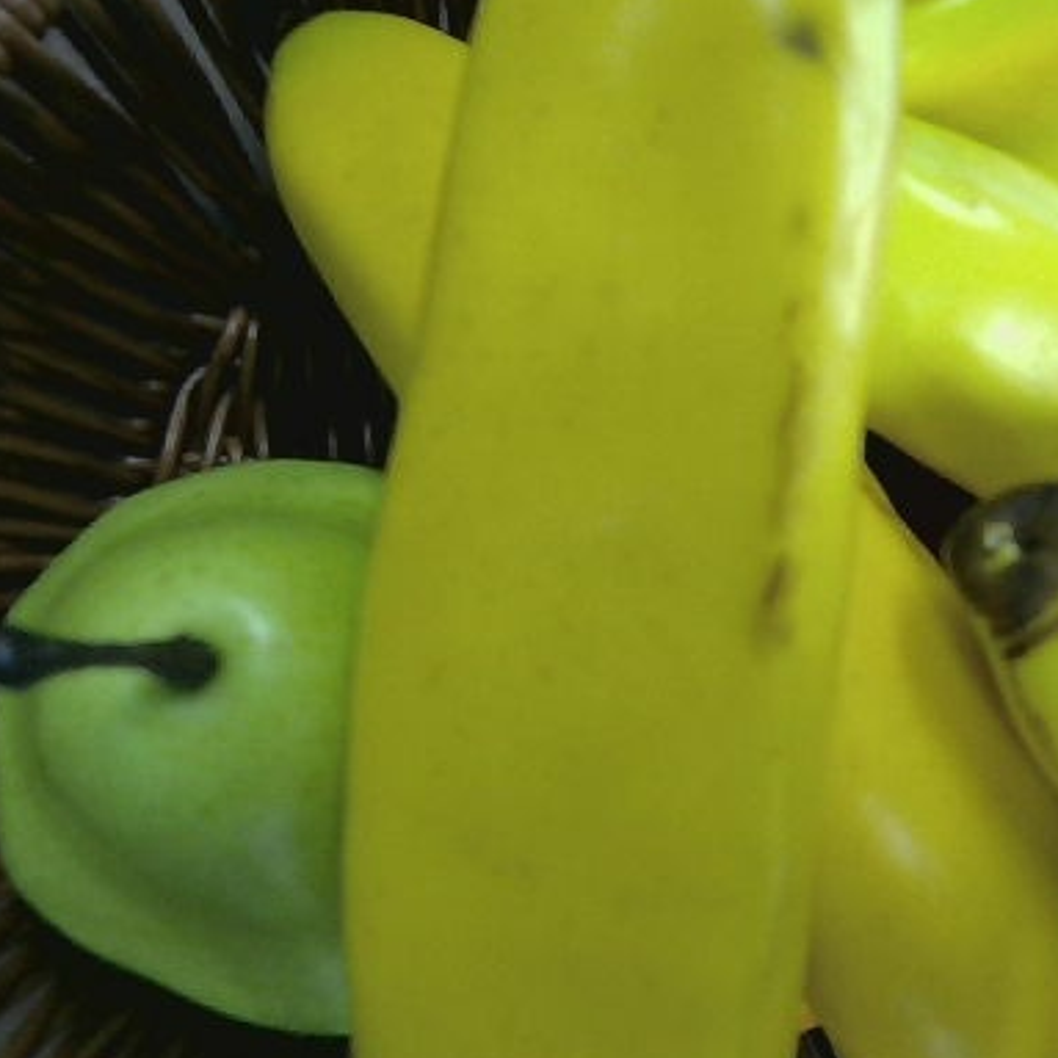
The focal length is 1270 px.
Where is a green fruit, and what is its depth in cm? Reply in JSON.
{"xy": [164, 774], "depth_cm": 11.8}
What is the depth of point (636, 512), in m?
0.10
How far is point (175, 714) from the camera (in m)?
0.12
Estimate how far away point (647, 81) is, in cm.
9.9
